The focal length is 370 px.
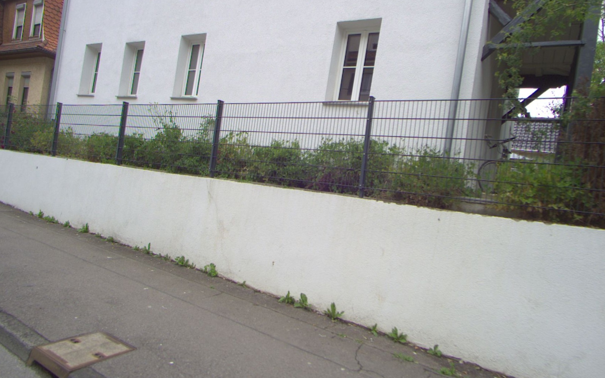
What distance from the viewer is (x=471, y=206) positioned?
439 centimetres

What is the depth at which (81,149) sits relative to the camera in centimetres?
841

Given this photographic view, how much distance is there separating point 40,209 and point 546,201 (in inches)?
365

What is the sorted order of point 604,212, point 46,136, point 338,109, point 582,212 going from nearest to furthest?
point 604,212, point 582,212, point 338,109, point 46,136

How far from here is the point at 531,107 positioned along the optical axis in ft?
11.5

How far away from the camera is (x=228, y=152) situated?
6.53 metres

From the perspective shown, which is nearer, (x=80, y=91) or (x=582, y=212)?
(x=582, y=212)

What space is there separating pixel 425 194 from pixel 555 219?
49.4 inches

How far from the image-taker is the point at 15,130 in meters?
10.9

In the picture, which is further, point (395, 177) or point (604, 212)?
point (395, 177)

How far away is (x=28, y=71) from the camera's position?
602 inches

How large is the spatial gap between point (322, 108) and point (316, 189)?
4.72ft

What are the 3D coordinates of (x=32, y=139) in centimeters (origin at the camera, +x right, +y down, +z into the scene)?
(-701, -123, 983)

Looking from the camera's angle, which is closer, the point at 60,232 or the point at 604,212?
the point at 604,212

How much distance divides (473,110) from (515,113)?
4.33 feet

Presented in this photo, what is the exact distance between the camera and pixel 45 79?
47.9 feet

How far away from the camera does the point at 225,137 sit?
6.69m

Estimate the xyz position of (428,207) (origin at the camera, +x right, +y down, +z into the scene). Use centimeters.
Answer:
(138, 20, 401)

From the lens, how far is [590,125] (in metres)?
3.28

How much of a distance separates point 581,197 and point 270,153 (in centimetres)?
412

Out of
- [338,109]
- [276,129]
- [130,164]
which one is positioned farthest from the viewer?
[130,164]

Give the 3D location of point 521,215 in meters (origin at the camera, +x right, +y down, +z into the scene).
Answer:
(2.43, 0.28, 4.02)

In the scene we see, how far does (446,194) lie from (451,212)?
226mm
